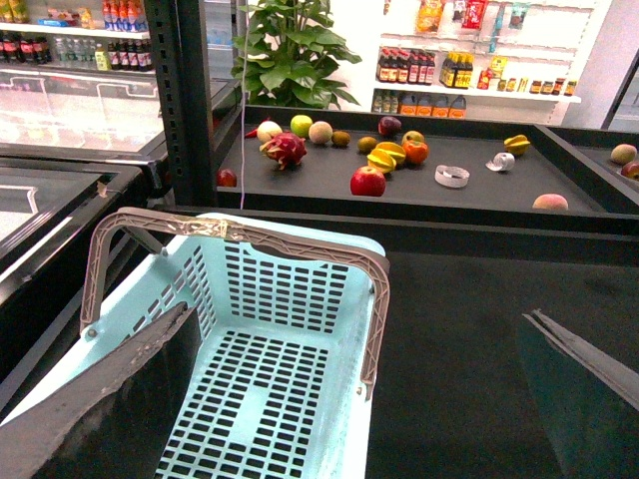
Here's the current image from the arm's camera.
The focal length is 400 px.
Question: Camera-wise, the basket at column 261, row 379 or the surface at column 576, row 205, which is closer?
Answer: basket at column 261, row 379

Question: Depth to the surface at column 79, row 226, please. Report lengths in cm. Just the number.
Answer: 63.5

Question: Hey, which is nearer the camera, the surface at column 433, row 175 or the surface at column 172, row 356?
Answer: surface at column 172, row 356

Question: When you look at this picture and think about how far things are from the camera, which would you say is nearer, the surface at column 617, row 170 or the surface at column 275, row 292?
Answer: surface at column 275, row 292

